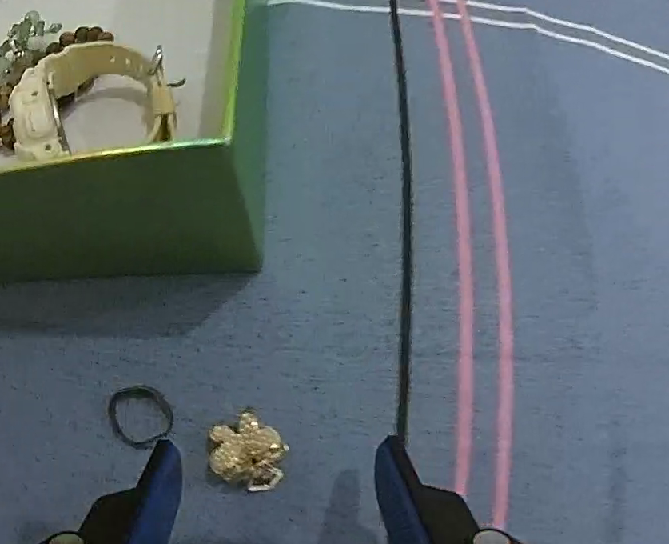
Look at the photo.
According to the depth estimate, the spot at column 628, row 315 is 166 mm from the camera.
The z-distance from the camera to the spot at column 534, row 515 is 140 mm.
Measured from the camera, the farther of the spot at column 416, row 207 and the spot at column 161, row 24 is the spot at column 161, row 24.
